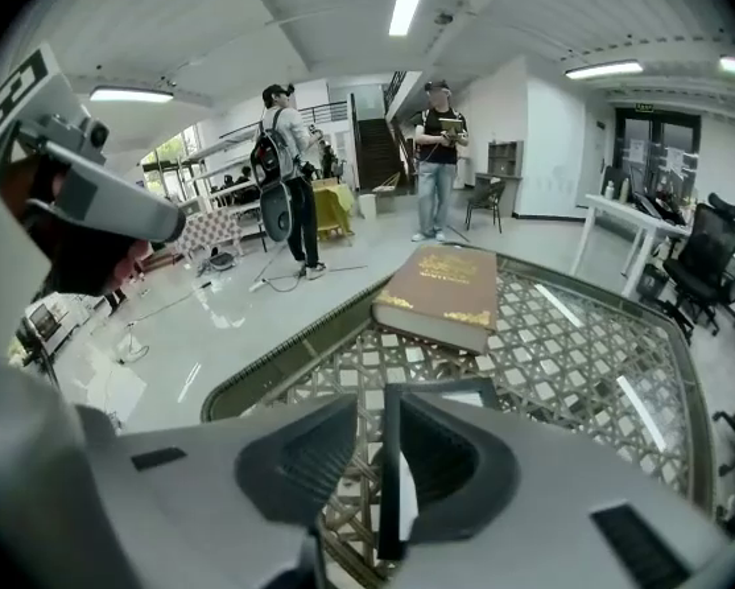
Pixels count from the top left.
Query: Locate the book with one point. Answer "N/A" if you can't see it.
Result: (441, 296)
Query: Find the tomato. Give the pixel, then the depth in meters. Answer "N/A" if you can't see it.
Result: N/A
